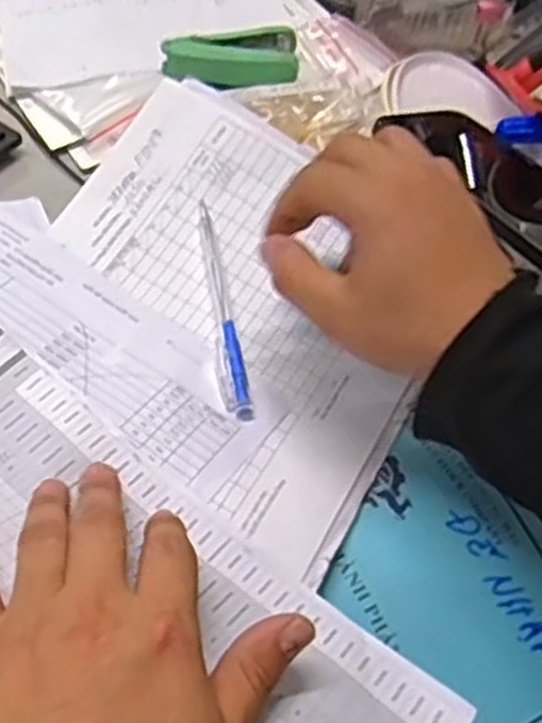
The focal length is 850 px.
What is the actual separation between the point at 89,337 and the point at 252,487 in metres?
0.114

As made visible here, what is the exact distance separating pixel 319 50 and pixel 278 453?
1.081 ft

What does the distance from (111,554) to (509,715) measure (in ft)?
0.648

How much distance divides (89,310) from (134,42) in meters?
0.259

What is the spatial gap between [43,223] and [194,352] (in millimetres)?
119

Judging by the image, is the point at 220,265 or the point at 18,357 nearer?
the point at 18,357

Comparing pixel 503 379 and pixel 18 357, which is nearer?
pixel 503 379

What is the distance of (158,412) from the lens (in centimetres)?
39.5

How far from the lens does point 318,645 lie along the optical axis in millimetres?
335

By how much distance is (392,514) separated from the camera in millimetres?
404

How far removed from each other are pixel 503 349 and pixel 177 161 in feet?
0.759

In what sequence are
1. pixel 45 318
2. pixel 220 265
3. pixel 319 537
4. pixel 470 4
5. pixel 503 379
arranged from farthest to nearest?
pixel 470 4 > pixel 220 265 > pixel 45 318 > pixel 319 537 > pixel 503 379

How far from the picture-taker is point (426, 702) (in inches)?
12.91

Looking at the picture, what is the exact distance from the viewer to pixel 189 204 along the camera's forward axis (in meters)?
0.478

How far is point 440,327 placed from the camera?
347 mm

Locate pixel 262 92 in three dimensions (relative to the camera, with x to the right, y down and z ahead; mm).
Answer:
(-7, -158, 511)

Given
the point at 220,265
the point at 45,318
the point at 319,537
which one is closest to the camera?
the point at 319,537

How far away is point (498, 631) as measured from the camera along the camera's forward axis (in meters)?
0.393

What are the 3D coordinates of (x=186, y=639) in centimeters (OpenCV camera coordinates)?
(-2.8, 9.3, 27.7)

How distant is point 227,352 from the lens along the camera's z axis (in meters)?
0.427

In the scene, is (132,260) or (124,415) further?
(132,260)

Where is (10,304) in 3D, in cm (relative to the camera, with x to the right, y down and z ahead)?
(-13.2, -2.9, 41.9)

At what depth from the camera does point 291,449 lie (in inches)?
16.02
